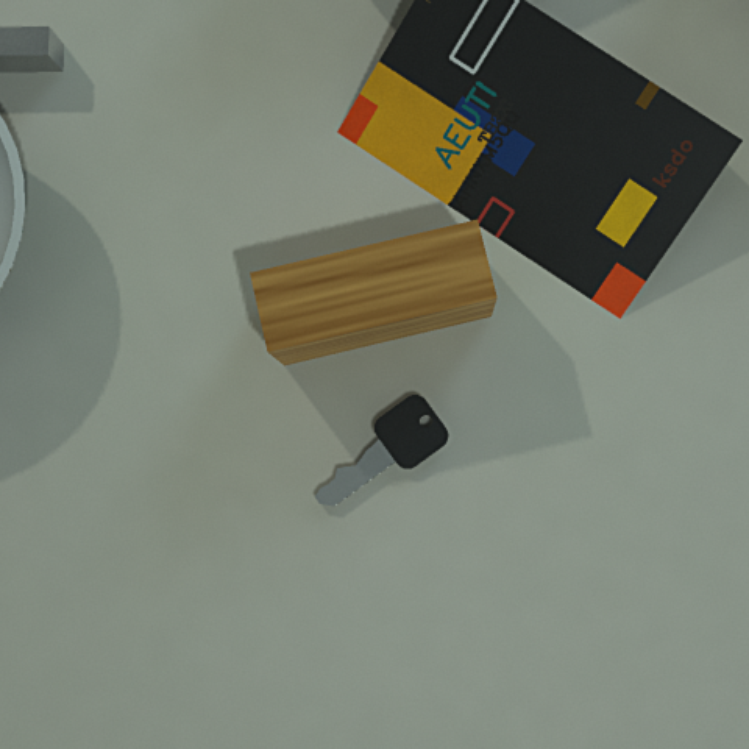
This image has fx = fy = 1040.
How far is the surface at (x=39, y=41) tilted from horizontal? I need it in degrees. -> 1
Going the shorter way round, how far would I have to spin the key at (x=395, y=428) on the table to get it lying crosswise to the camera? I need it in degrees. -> 36
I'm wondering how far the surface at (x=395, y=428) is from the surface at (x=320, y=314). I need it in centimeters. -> 4.6
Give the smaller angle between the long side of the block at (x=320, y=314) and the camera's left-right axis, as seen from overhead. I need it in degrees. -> 13
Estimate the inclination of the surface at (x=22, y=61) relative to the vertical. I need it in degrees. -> 2
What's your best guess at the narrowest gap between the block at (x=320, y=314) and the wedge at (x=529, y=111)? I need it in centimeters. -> 0.6
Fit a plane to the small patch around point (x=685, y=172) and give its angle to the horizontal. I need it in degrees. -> 18
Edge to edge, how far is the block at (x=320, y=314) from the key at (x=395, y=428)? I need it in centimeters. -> 1.8
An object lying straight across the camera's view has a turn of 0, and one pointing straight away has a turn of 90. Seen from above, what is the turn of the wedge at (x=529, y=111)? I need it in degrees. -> 34
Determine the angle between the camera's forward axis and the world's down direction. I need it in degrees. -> 7
